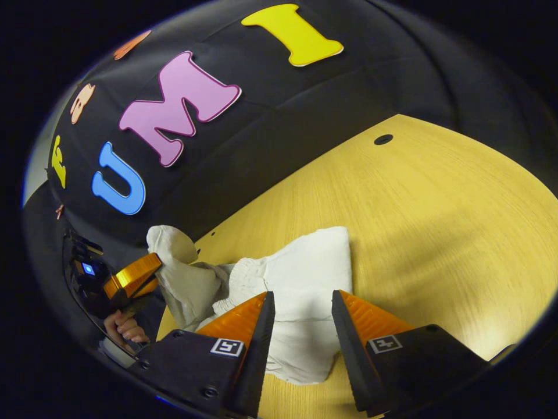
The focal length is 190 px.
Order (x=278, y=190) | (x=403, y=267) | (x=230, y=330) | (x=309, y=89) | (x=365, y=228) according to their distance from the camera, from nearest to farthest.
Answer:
(x=230, y=330) < (x=403, y=267) < (x=365, y=228) < (x=309, y=89) < (x=278, y=190)

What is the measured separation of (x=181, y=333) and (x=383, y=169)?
1.346 feet

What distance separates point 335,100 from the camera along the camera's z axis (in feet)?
1.44

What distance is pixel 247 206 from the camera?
71.8cm

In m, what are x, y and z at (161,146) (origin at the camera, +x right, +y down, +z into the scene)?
(-0.392, -0.233, 0.496)

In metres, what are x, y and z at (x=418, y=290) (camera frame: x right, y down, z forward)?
(0.148, 0.099, 0.142)

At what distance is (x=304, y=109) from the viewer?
462 mm

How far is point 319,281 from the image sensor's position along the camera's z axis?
0.21 meters

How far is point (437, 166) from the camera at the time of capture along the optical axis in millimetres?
229

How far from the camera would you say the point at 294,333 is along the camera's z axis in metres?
0.18

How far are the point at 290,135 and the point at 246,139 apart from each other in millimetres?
133

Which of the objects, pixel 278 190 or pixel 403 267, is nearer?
pixel 403 267

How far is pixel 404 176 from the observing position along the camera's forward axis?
0.28 meters

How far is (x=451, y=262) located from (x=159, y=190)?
82.7cm

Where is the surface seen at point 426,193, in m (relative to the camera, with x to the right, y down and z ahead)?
(0.222, -0.030, 0.218)

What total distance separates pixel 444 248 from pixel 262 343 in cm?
21.7

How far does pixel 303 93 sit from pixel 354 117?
0.18 metres

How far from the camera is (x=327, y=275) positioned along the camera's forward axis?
214mm

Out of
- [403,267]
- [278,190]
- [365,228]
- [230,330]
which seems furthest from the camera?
[278,190]

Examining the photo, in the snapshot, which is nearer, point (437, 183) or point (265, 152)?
point (437, 183)

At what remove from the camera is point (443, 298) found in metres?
0.11

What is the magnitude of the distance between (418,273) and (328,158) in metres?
0.46
